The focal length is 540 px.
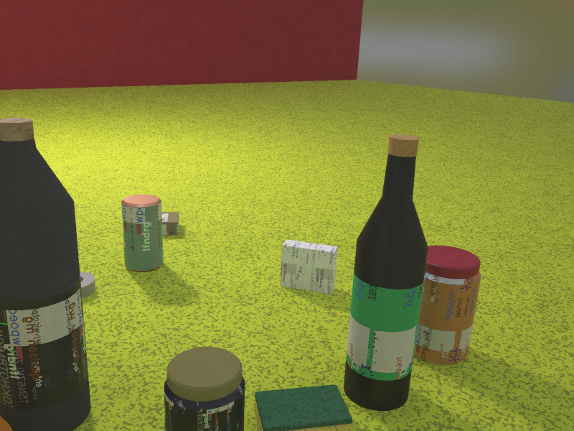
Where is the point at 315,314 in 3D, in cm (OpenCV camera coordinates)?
(4.2, 14.9, 80.6)

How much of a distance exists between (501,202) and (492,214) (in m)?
0.133

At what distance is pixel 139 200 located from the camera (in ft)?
2.959

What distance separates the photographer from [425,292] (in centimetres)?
67.0

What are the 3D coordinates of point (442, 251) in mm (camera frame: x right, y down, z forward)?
(202, 47, 699)

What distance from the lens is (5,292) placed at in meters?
0.481

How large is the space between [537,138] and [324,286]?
2.033 m

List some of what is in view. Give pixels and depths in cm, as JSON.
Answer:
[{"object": "bottle", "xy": [39, 292], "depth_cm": 48.8}, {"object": "sponge", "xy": [302, 409], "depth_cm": 55.8}, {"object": "box", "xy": [308, 266], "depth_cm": 86.9}]

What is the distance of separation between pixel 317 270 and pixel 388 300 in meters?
0.312

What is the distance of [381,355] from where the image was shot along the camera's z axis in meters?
0.580

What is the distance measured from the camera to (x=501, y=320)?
2.680 feet

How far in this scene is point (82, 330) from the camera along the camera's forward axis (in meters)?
0.545

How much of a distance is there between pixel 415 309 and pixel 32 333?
0.381 meters

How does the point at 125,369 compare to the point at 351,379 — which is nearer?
the point at 351,379

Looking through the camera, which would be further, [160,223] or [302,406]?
[160,223]

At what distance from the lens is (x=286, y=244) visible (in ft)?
2.864

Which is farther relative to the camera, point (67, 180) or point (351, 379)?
point (67, 180)

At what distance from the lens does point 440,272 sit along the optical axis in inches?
25.82
